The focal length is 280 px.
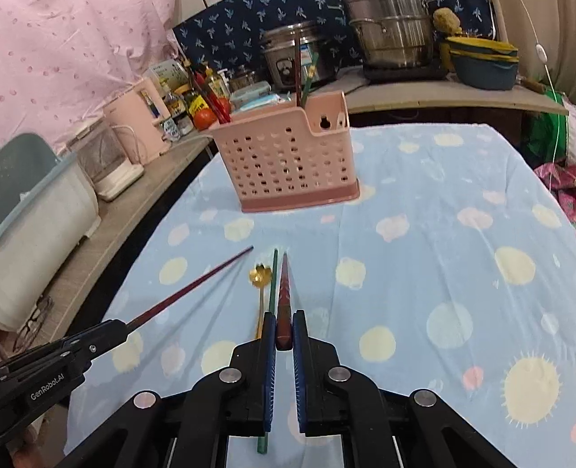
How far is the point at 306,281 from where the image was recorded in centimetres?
30.4

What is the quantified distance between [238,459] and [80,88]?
1.070 metres

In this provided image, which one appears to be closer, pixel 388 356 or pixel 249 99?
pixel 388 356

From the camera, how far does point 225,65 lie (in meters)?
1.189

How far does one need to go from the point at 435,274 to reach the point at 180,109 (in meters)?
1.102

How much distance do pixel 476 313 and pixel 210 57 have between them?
1.467 meters

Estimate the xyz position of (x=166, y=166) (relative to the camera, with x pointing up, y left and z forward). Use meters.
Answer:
(0.180, 0.314, 0.656)

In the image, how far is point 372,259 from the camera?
29.8cm

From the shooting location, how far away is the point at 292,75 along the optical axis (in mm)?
868

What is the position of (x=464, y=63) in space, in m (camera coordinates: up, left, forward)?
(0.504, -0.505, 0.565)

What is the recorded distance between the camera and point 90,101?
0.702 metres

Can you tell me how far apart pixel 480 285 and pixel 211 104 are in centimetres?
42.3

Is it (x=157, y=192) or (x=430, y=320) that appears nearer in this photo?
(x=430, y=320)

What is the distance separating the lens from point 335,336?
0.802 ft

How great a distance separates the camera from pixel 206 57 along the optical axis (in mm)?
1157

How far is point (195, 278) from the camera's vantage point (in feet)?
1.182

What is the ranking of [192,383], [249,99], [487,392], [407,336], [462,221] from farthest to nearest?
[249,99] → [462,221] → [192,383] → [407,336] → [487,392]

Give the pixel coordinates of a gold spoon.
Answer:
[260, 276]
